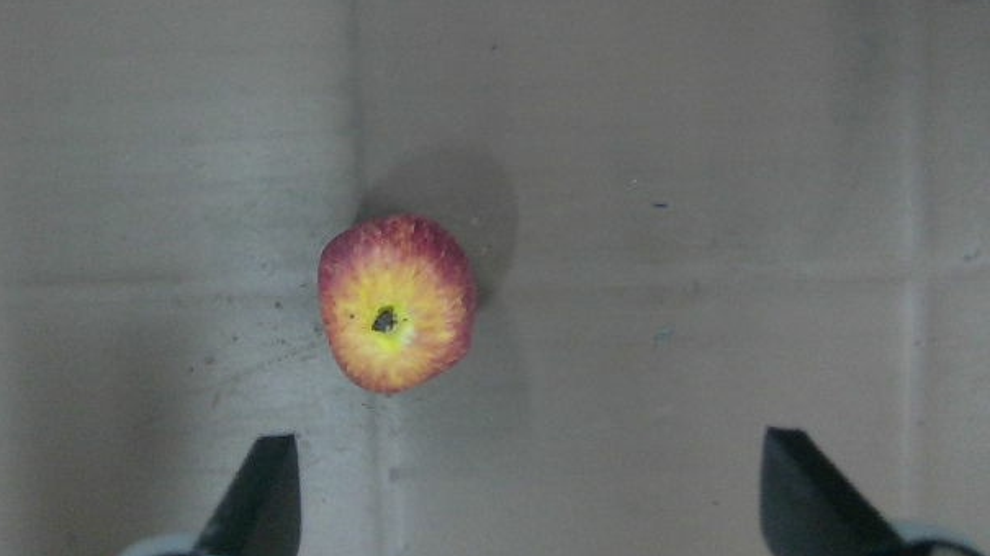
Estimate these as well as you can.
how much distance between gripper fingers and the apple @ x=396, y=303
129 mm
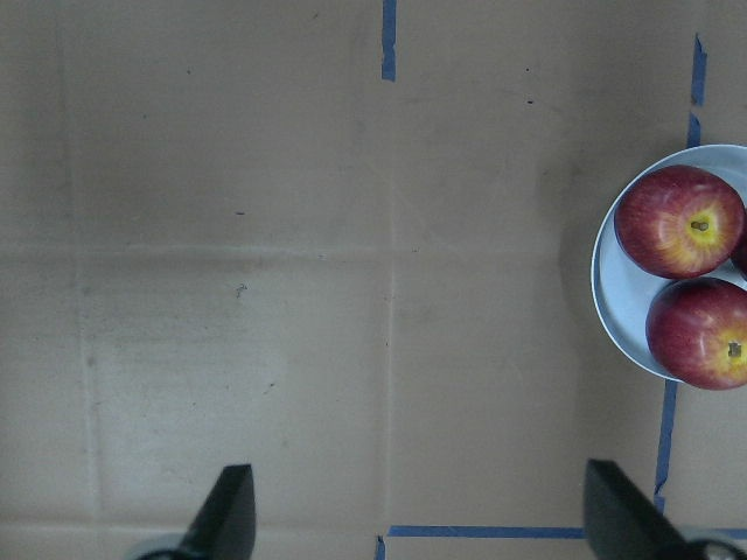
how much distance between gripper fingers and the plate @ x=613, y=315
317 mm
